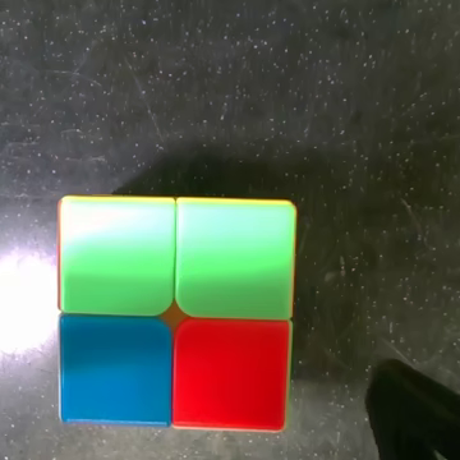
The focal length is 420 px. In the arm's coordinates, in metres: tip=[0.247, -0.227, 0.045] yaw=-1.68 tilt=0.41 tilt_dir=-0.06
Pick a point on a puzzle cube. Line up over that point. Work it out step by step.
Puzzle cube: at (176, 311)
Going straight down, the gripper lands at: (172, 362)
Gap right in the image ~ 0.001 m
Gap up in the image ~ 0.014 m
Image right, in the arm's axes = (cos(yaw), sin(yaw)) = (cos(-1.68), sin(-1.68)) = (-0.109, -0.994)
Image up, in the arm's axes = (-sin(yaw), cos(yaw)) = (0.994, -0.109)
Move = gap right * image right + gap up * image up = 0.001 * (-0.109, -0.994) + 0.014 * (0.994, -0.109) = (0.014, -0.003) m
Target = tip + move = (0.247, -0.227) + (0.014, -0.003) = (0.261, -0.230) m
Distance to move = sqrt(0.014**2 + (-0.003)**2) = 0.014 m
Already lined up (within 0.02 m)? 0.014 < 0.02, so yes
